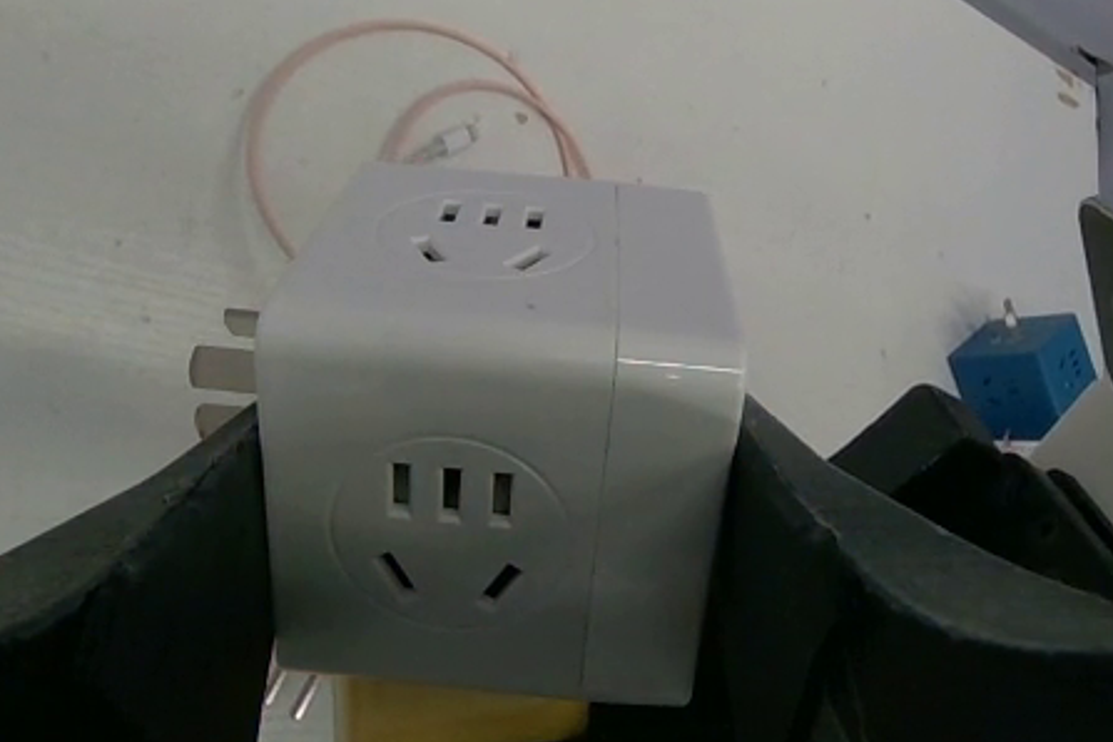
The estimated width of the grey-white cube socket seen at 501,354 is 2.2 inches.
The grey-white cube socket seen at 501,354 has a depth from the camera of 4.4 inches.
